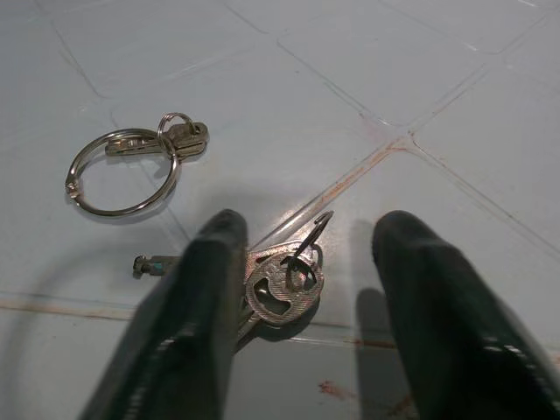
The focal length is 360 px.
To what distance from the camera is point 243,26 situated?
0.229 m

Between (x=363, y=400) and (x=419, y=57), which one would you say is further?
(x=419, y=57)

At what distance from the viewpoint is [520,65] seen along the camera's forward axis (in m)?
0.211

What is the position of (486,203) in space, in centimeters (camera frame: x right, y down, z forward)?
(8.0, -0.1, 13.7)

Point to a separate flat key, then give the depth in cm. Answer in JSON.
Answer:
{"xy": [282, 287], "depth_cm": 10.5}

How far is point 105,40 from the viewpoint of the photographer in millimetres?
209

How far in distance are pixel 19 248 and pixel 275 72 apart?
0.468 feet

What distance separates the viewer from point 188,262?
79 mm

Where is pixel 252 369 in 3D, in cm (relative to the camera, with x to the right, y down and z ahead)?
(-0.7, 4.4, 9.5)

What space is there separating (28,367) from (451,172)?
15.8 cm

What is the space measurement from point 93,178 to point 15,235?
3.2cm

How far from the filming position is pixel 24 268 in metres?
0.113

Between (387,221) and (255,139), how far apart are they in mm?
76

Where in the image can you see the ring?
(128, 171)

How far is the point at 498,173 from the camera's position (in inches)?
5.81

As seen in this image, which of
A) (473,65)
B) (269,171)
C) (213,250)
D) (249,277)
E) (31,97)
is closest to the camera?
(213,250)

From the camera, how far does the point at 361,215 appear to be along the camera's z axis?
0.426 ft

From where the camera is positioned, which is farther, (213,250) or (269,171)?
(269,171)

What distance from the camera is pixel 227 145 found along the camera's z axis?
0.501ft
